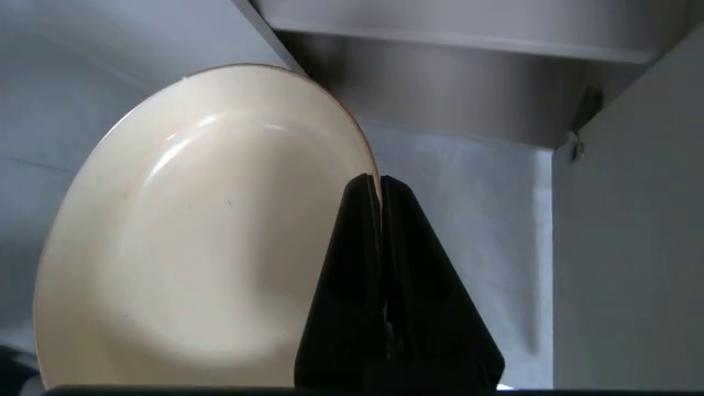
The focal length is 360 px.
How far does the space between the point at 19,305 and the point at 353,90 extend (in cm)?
71.8

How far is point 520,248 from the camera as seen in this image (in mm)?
683

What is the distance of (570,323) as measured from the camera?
0.466 m

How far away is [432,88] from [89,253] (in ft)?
1.935

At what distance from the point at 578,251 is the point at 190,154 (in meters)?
0.463

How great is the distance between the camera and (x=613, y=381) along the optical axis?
1.109ft

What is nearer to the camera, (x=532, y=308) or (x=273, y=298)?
(x=273, y=298)

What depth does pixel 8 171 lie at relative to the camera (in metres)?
0.578

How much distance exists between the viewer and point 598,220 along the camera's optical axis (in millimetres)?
388

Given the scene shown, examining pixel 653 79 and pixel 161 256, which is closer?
pixel 161 256

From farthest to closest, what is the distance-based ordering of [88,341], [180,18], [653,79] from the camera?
[180,18] > [653,79] > [88,341]

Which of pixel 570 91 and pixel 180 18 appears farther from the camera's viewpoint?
pixel 570 91

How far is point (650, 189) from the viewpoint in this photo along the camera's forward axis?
287mm

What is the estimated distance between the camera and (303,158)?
6.07 inches

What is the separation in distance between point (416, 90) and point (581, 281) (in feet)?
1.304

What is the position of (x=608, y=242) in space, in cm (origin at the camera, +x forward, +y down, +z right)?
(35.9, 4.6, 25.8)

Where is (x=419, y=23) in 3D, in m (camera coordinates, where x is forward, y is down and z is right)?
(0.363, -0.176, 0.068)

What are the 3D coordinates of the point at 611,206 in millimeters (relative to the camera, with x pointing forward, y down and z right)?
(358, 10, 259)

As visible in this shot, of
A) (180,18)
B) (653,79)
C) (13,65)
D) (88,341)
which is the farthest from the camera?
(13,65)

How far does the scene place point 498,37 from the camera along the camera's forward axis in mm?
340

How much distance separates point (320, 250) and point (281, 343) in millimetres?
41

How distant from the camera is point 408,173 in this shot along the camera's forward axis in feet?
2.500

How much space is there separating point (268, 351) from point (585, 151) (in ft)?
1.492
